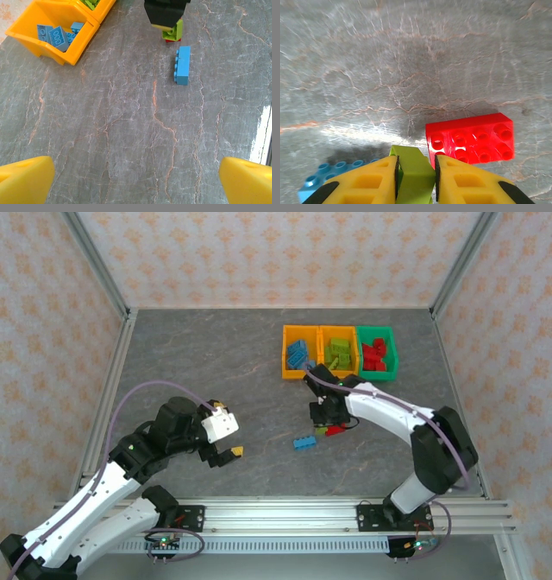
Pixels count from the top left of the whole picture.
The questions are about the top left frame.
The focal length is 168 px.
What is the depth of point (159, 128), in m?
0.286
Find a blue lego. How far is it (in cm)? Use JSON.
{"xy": [182, 65], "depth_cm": 28.9}
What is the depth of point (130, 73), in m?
0.347
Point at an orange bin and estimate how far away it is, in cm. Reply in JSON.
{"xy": [47, 49], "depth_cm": 33.8}
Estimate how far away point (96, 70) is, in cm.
37.3
